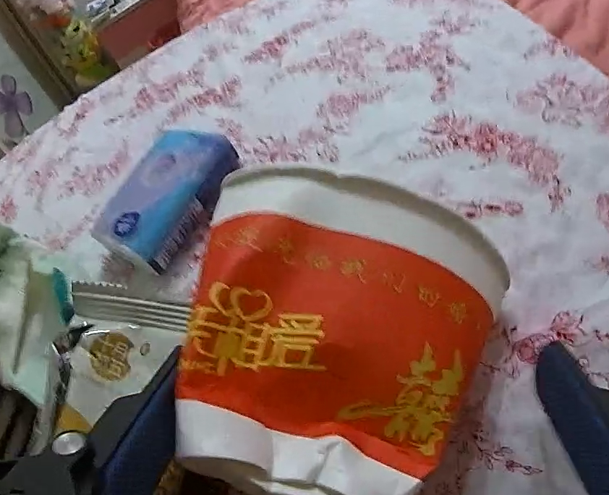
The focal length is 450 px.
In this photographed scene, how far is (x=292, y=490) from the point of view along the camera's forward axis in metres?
0.082

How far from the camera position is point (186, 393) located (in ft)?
0.313

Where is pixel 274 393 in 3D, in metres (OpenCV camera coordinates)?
(-0.007, 0.031, 0.092)

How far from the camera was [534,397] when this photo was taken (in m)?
0.114

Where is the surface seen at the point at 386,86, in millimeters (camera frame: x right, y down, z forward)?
(41, -83, 217)

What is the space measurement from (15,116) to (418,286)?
6.545 feet

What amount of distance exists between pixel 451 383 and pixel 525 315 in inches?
1.87

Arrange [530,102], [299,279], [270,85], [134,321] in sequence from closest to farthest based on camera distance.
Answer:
[299,279]
[134,321]
[530,102]
[270,85]

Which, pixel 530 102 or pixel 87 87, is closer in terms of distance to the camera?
pixel 530 102

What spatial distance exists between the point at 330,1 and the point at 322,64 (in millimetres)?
92

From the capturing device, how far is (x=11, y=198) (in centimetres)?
32.9

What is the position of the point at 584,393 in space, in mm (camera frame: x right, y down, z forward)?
(59, 33, 79)

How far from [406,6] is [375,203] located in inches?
8.35

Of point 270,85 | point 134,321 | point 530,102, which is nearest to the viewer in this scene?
point 134,321

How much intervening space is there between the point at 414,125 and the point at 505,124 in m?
0.041

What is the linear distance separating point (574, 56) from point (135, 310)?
22.6 cm

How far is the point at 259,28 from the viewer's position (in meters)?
0.311

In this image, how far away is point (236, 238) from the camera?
112 millimetres

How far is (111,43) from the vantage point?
67.65 inches

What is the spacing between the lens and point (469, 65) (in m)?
0.204

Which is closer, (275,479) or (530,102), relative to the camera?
(275,479)

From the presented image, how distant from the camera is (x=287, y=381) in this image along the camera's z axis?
9.3 centimetres

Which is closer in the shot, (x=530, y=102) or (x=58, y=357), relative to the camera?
(x=58, y=357)
